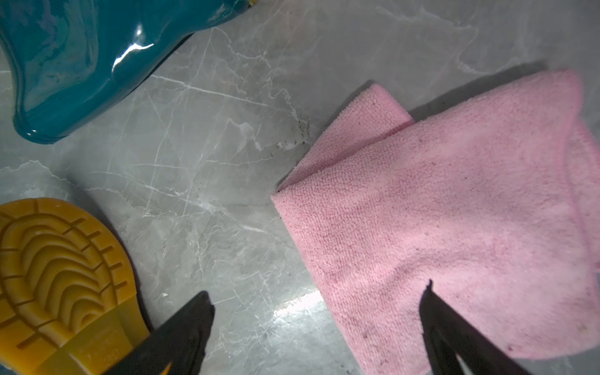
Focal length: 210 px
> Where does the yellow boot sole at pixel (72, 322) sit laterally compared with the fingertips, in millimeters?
left by 186 millimeters
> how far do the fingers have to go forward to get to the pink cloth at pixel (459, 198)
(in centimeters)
5.0 centimeters
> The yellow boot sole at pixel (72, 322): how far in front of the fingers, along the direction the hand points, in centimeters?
3.9 centimeters
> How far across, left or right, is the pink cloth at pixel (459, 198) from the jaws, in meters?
right by 0.093 meters
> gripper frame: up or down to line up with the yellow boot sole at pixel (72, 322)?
down
